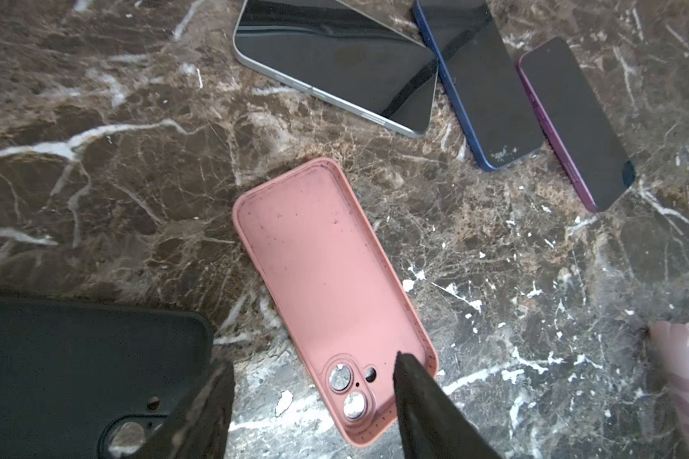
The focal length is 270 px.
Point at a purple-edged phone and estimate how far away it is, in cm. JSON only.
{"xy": [579, 132], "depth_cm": 24.0}
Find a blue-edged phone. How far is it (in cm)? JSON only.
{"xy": [456, 23], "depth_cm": 22.0}
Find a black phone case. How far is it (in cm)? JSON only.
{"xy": [44, 372], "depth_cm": 12.6}
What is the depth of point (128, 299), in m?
0.142
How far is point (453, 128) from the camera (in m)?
0.215
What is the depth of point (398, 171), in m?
0.196
